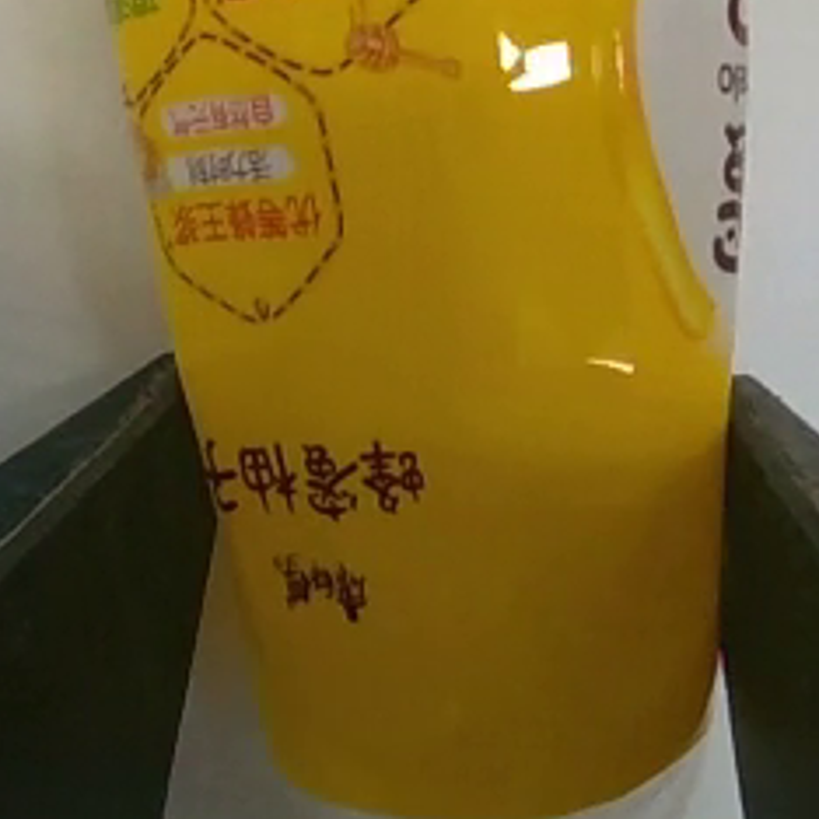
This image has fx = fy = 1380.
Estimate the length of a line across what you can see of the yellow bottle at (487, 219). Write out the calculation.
Real size ~ 5.1 cm
Endpoints: (156, 235), (740, 208)
Apparent size = sqrt((740 - 156)**2 + (235 - 208)**2) = 585 px
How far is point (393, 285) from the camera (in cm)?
11.0
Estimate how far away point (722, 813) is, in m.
0.186
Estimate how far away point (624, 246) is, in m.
0.113
